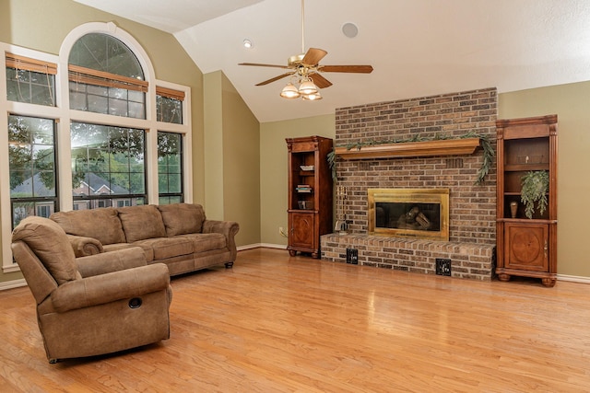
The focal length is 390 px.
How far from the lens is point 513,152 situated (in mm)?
5277

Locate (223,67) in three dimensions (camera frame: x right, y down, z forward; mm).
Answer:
(-1259, -2275, 6883)

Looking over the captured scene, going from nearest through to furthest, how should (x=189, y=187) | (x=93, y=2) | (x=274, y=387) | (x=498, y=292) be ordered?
(x=274, y=387) → (x=498, y=292) → (x=93, y=2) → (x=189, y=187)

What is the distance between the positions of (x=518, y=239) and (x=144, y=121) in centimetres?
561

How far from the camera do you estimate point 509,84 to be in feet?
17.3

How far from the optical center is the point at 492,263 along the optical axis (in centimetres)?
513

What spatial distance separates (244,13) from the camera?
18.7ft

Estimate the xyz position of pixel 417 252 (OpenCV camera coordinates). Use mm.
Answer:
(1734, 798, 5543)

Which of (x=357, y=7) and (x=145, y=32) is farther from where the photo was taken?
(x=145, y=32)

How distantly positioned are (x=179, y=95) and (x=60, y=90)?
6.42ft

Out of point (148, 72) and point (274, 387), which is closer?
point (274, 387)

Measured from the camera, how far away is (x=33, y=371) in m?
2.65

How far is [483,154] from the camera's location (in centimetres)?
546

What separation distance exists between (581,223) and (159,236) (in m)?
5.60

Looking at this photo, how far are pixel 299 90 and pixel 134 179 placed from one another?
3519mm

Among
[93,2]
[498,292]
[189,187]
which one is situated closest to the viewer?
[498,292]

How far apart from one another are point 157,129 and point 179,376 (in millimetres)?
4676

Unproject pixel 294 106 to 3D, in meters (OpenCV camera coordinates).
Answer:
(-0.01, -1.65, 7.11)

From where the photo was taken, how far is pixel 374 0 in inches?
189

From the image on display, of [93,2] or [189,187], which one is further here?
[189,187]

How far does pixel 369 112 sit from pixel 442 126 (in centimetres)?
123

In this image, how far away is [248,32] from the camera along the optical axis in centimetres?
598

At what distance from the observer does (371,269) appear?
19.0 feet
